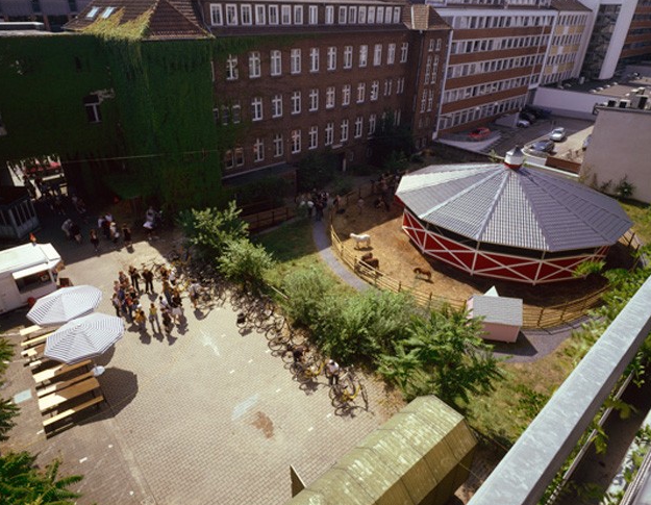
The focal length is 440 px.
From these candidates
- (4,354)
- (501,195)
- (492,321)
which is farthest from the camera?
(501,195)

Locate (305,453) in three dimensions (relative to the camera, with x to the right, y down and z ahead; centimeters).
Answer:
(-65, 646, 1457)

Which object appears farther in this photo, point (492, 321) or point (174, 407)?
point (492, 321)

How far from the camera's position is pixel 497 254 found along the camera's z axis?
2373 centimetres

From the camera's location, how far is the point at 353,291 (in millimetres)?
22912

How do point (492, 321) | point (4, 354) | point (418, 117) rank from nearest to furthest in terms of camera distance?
1. point (4, 354)
2. point (492, 321)
3. point (418, 117)

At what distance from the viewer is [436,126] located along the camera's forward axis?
46707 mm

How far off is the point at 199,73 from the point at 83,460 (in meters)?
21.3

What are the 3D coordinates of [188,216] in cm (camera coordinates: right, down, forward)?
(-776, -207, 2473)

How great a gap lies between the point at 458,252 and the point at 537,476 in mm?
24390

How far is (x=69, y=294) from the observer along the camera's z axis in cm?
1777

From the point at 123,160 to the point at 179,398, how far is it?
2146cm

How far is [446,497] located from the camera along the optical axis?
1257 centimetres

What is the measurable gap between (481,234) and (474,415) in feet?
34.7

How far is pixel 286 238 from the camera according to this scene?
27.8 m

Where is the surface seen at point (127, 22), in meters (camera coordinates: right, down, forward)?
(-11.93, -13.88, 25.84)

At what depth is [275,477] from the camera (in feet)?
45.5

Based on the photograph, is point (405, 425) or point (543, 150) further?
point (543, 150)

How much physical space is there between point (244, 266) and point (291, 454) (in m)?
9.63

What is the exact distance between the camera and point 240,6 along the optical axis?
28165 millimetres

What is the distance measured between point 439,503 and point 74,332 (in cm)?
1318

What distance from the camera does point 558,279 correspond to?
79.1 feet
